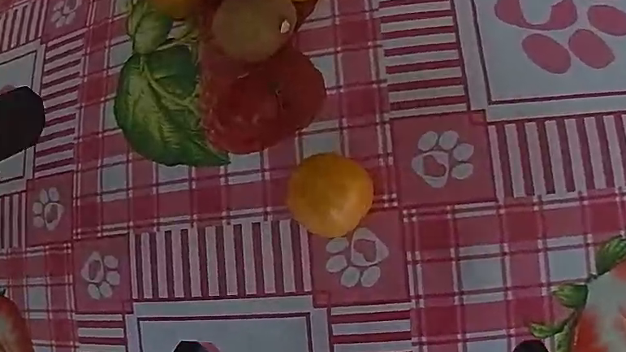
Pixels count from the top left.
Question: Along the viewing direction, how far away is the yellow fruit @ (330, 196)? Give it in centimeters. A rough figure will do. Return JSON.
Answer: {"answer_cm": 14}

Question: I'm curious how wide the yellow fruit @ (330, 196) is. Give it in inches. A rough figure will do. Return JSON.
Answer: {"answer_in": 1}

